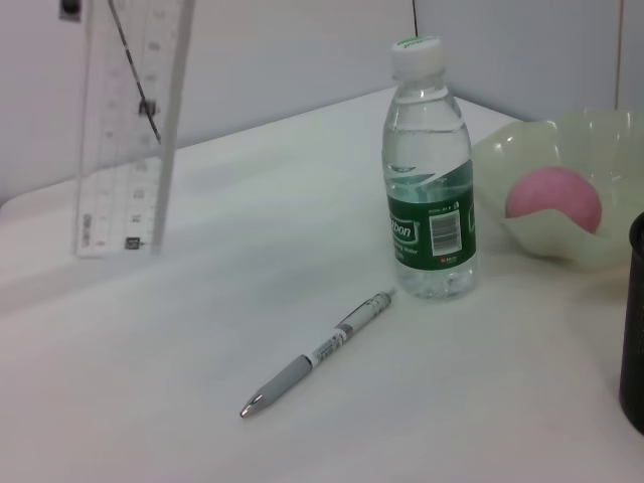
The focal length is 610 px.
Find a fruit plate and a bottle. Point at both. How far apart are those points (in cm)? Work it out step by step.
Fruit plate: pixel (594, 136), depth: about 54.6 cm
Bottle: pixel (428, 181), depth: about 39.7 cm
Offset in the image plane: about 17.9 cm
Depth offset = 54.6 - 39.7 = 14.9 cm
Distance = sqrt(offset in the image plane^2 + depth offset^2) = sqrt(17.9^2 + 14.9^2) = 23.3 cm
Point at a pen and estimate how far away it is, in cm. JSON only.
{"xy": [317, 352], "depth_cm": 40.4}
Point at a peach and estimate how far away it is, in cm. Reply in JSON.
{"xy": [553, 199], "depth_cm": 44.1}
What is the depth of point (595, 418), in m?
0.33
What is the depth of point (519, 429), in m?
0.33
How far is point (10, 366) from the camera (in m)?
0.47
